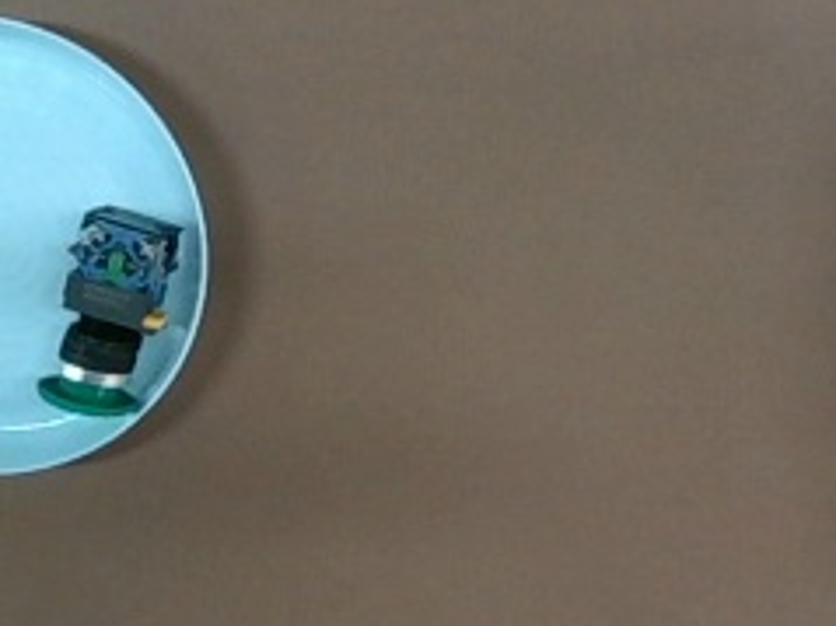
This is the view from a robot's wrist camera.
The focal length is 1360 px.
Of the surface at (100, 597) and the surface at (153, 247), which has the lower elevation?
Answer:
surface at (100, 597)
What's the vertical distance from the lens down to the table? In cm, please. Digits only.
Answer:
54.3
